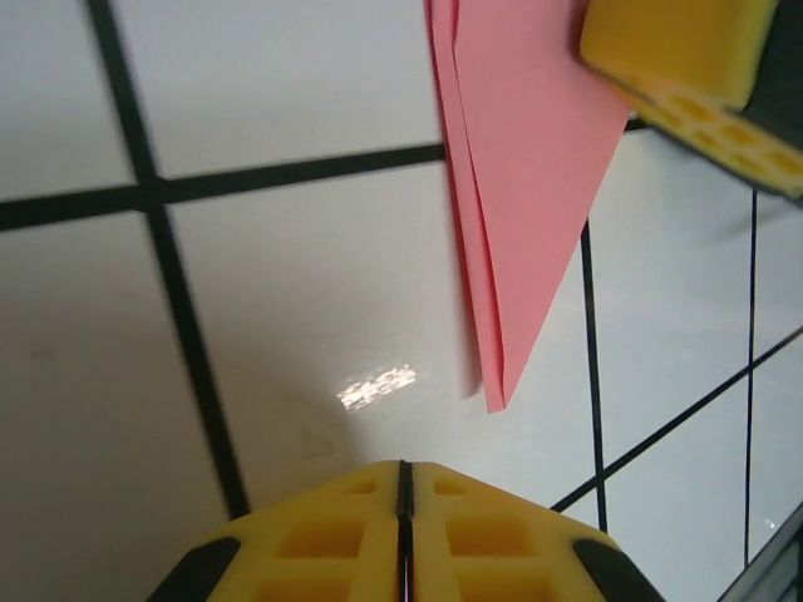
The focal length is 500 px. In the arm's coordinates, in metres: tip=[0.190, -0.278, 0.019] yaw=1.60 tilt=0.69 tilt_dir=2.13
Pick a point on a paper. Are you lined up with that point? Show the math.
Paper: at (527, 188)
Where the gripper would land, going straight down: (376, 463)
Offset right in the image: about 0.041 m
Offset up in the image: about 0.057 m
Image right, in the arm's axes = (cos(yaw), sin(yaw)) = (cos(1.60), sin(1.60)) = (-0.029, 1.000)
Image up, in the arm's axes = (-sin(yaw), cos(yaw)) = (-1.000, -0.029)
Move = offset right * image right + offset up * image up = 0.041 * (-0.029, 1.000) + 0.057 * (-1.000, -0.029) = (-0.058, 0.039) m
Goal = tip + move = (0.190, -0.278) + (-0.058, 0.039) = (0.132, -0.239) m
Length of the move = sqrt((-0.058)^2 + 0.039^2) = 0.070 m
Lined up (within 0.02 m)? 0.070 >= 0.02, so no
